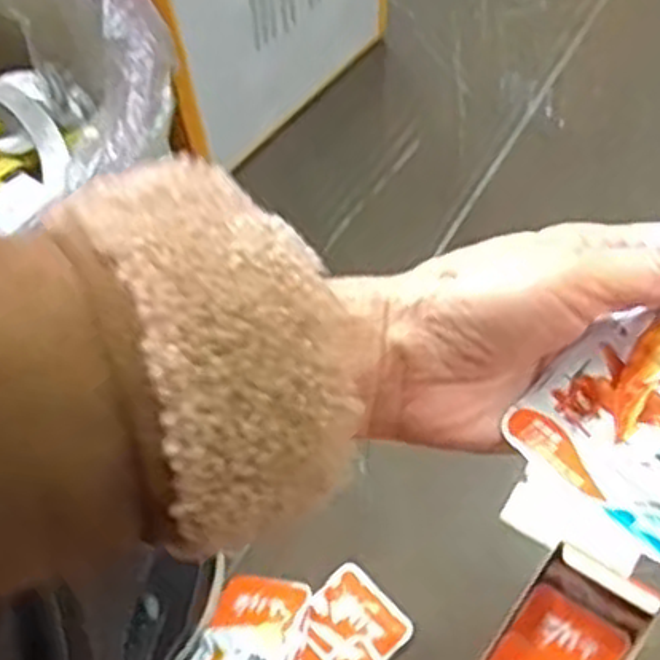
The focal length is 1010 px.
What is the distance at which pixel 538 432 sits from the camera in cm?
32.5

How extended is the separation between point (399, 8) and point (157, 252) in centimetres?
72.3

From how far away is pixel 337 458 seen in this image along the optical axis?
300mm

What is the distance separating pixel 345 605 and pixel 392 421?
43.6 centimetres

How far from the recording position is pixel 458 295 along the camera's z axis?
1.007 feet

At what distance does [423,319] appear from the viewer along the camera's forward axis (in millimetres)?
308

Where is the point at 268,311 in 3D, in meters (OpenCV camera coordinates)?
(-0.017, -0.005, 0.282)

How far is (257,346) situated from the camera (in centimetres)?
28.0

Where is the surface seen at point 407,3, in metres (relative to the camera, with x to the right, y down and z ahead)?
(0.073, -0.308, 0.957)

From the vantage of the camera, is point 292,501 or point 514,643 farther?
point 514,643

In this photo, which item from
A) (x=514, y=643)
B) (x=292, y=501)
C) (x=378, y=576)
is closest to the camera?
(x=292, y=501)

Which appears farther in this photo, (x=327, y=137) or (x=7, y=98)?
(x=327, y=137)

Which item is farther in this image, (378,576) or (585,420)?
(378,576)

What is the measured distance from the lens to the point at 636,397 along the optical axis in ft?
1.045

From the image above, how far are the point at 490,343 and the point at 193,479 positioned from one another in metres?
0.099

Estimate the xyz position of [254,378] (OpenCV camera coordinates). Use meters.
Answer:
(-0.021, 0.013, 0.278)

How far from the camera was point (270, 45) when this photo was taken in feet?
2.643

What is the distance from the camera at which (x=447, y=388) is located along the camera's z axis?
315 millimetres

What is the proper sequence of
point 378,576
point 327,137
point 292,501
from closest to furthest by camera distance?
1. point 292,501
2. point 378,576
3. point 327,137

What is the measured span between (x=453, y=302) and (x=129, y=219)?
9.9 centimetres

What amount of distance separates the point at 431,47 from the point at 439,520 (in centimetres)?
44.1

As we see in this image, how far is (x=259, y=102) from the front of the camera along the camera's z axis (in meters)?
0.849

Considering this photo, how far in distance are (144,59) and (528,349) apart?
37.6 cm
